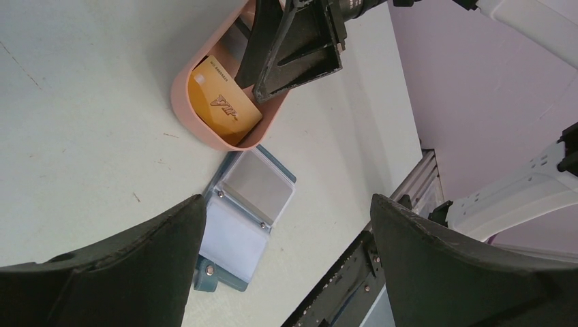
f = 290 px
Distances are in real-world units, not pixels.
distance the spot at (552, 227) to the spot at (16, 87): 98.6 centimetres
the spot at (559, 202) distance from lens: 33.4 centimetres
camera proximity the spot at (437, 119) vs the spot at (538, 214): The spot at (538, 214)
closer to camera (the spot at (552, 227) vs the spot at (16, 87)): The spot at (16, 87)
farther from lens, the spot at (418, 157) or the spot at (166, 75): The spot at (418, 157)
